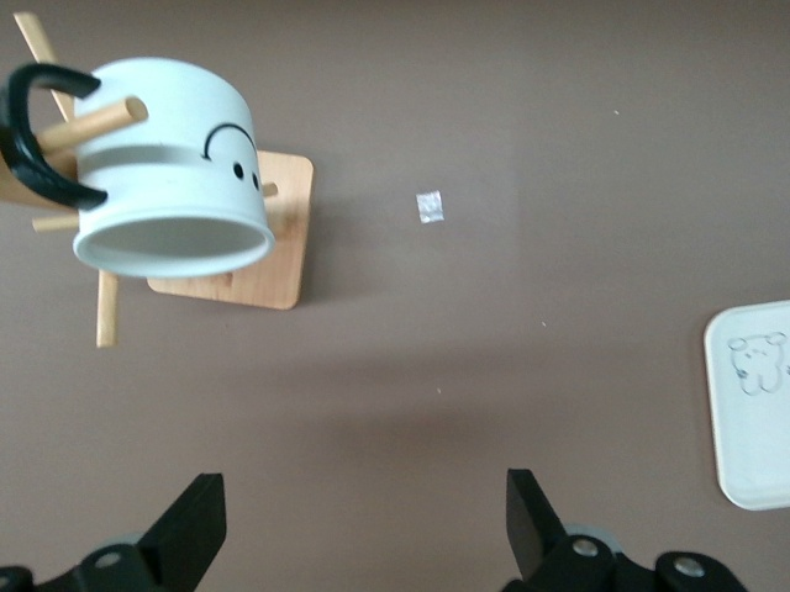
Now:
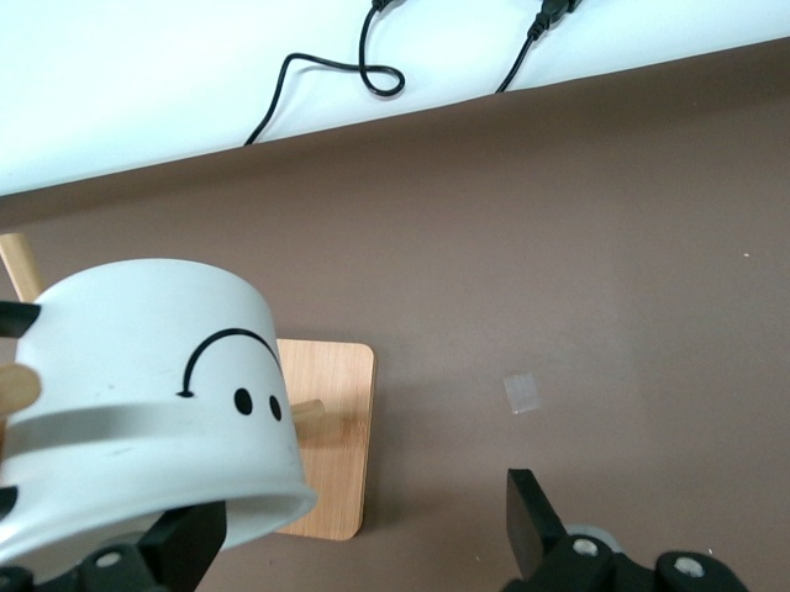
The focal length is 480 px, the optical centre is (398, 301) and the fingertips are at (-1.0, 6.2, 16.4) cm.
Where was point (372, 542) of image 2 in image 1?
[306, 314]
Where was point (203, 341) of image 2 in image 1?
[215, 127]
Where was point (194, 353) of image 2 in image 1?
[209, 133]
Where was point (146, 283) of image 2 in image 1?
[175, 78]
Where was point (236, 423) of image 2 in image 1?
[234, 181]
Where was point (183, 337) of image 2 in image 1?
[202, 121]
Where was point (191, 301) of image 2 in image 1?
[206, 98]
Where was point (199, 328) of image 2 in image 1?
[212, 118]
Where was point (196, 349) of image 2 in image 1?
[211, 131]
